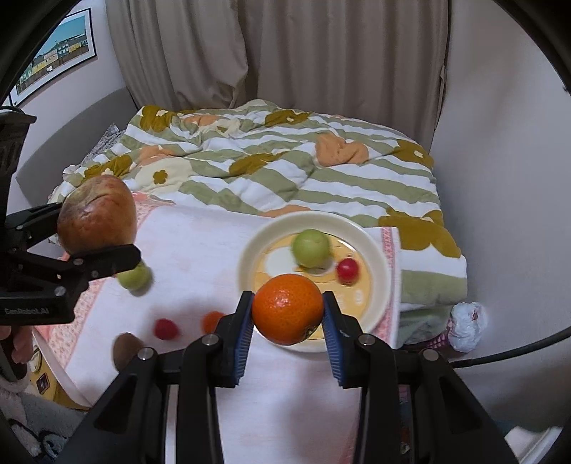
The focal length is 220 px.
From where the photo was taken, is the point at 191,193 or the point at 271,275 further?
the point at 191,193

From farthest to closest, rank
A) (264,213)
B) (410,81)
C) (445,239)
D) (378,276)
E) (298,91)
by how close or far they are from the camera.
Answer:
(298,91), (410,81), (264,213), (445,239), (378,276)

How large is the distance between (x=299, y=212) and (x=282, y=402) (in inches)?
10.10

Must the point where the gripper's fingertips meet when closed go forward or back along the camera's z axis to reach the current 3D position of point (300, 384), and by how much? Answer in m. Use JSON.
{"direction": "forward", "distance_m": 0.083}

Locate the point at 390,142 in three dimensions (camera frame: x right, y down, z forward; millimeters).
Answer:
(463, -451, 825)

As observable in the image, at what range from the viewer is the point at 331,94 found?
3.460 ft

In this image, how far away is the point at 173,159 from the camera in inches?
30.11

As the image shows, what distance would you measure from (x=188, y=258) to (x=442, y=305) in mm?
536

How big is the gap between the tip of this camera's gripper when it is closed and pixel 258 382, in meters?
0.155

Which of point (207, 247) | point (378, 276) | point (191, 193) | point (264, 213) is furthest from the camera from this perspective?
point (191, 193)

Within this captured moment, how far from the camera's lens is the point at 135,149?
2.864 feet

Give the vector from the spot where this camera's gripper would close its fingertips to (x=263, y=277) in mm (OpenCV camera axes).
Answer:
(-32, 9, 163)

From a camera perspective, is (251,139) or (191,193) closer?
(191,193)

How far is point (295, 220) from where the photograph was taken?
32.3 centimetres

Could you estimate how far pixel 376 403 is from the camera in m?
0.044

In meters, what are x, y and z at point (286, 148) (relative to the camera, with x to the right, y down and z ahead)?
(-0.001, -0.376, 0.808)

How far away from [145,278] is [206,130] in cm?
85.9

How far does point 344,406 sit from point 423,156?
100.8 centimetres

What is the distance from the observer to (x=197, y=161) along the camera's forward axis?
0.759 meters

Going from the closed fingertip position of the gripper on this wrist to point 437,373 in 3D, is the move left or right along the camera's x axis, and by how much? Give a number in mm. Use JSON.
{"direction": "right", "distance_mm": 50}

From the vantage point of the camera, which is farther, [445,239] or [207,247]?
[445,239]

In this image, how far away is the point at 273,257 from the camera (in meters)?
0.311

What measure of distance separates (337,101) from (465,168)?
820mm

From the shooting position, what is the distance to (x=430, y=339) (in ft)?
1.695

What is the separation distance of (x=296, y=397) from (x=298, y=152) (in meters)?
0.714

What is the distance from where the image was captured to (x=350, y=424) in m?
0.173

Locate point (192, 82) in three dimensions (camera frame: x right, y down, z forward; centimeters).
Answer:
(-59.0, -101.3, 101.2)
